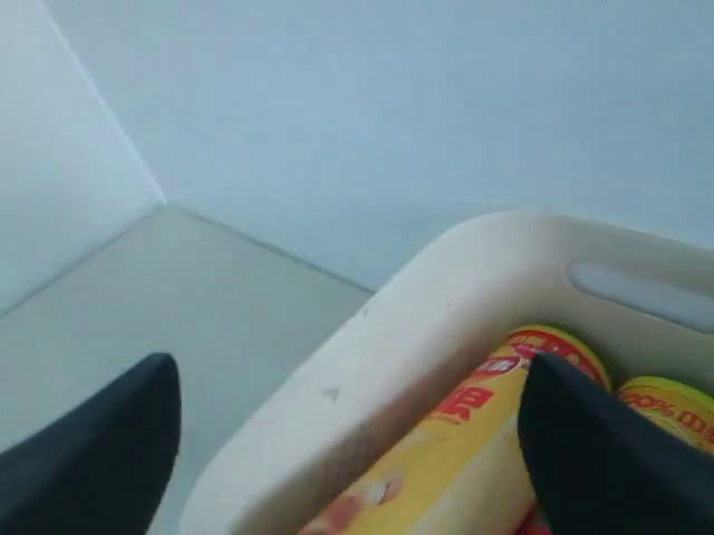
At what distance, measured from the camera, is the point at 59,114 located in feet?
2.030

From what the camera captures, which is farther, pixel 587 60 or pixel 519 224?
pixel 519 224

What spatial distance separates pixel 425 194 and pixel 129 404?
0.306 m

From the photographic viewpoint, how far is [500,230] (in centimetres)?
30.2

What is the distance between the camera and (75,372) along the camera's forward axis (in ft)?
1.729

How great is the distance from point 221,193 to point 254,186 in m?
0.080

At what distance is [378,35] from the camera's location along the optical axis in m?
0.313

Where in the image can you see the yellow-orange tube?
(492, 446)

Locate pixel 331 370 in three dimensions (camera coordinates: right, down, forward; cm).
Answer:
(-1.1, 5.9, 25.4)

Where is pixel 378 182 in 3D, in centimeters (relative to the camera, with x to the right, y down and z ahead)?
(1.7, -4.5, 40.4)

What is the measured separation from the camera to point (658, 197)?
0.886 feet

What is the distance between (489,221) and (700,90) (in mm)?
111

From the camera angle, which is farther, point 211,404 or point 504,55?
point 211,404

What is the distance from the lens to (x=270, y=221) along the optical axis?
1.855 ft

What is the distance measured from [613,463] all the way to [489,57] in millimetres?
235

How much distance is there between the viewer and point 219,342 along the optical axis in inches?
19.97

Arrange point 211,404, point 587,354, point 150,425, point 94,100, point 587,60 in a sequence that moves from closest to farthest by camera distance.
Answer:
point 150,425, point 587,60, point 587,354, point 211,404, point 94,100

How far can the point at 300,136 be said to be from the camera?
0.432m
